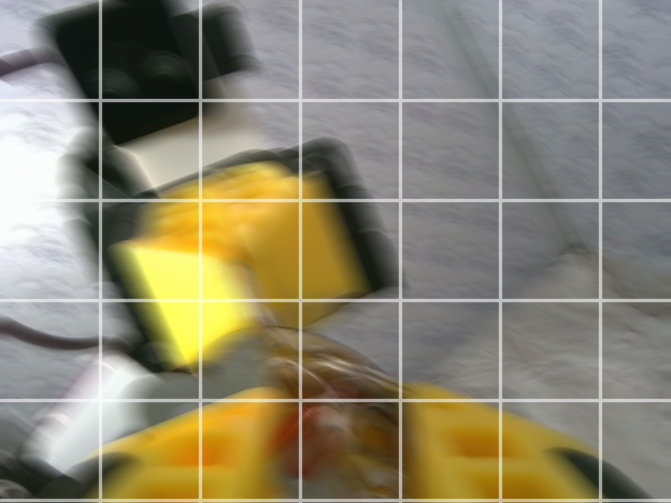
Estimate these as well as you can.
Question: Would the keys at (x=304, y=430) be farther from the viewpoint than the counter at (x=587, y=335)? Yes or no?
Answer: No

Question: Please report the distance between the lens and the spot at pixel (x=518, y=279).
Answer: Around 0.881 m

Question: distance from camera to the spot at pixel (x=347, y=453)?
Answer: Around 0.076 m

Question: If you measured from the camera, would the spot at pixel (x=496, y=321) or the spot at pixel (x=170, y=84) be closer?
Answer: The spot at pixel (x=170, y=84)

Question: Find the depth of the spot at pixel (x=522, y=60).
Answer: Around 0.649 m

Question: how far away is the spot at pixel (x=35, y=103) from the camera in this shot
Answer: Around 0.604 m

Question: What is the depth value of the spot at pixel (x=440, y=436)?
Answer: Around 0.068 m

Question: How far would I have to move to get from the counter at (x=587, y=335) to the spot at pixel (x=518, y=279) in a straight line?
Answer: Around 0.233 m

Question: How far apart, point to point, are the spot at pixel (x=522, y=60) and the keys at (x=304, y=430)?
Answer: Around 0.730 m

